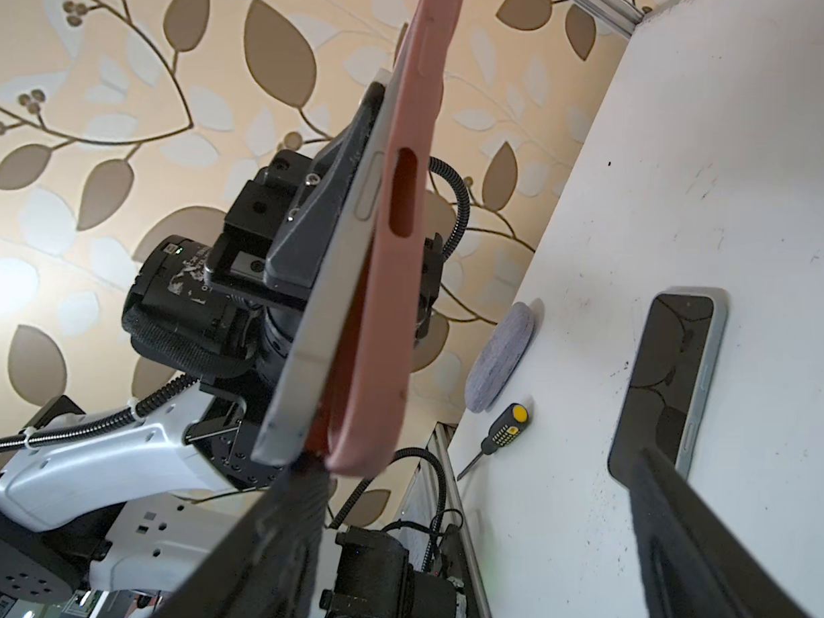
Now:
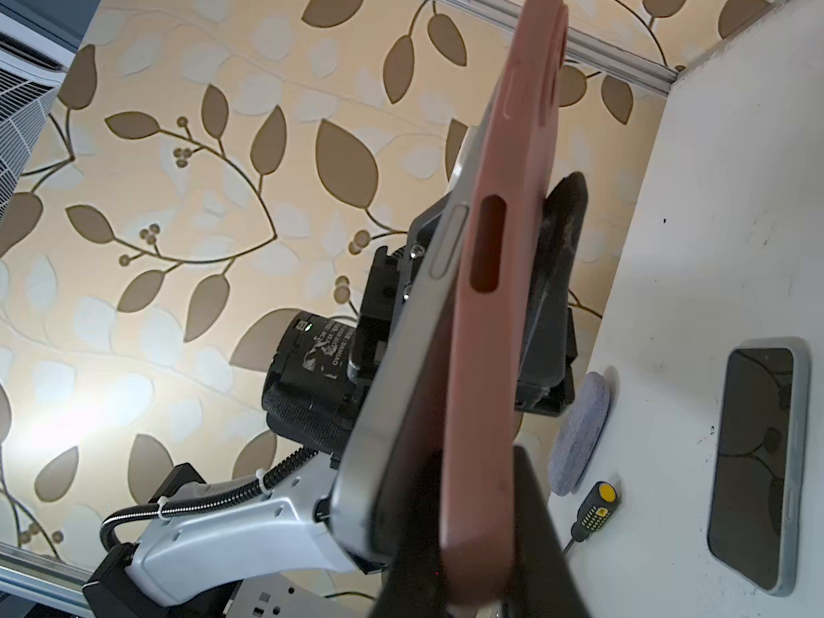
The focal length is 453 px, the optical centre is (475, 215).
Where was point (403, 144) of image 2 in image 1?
[347, 42]
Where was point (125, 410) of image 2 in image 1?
[3, 297]
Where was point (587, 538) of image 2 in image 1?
[495, 452]
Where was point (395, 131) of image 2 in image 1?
[339, 26]
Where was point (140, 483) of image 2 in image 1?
[24, 377]
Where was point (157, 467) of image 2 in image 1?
[44, 362]
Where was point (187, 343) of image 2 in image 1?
[80, 231]
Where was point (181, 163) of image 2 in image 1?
[73, 21]
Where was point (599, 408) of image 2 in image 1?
[522, 336]
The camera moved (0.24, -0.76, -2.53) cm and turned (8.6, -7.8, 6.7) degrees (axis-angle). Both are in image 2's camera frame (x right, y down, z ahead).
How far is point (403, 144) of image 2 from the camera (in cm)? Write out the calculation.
Same point in image 1: (347, 42)
Lens distortion: small, but non-square pixels can throw off triangulation
Depth by eye ≈ 78.5 cm
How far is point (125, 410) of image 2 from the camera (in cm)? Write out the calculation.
Same point in image 1: (3, 297)
Lens distortion: small, but non-square pixels can throw off triangulation
Depth by eye ≈ 71.0 cm
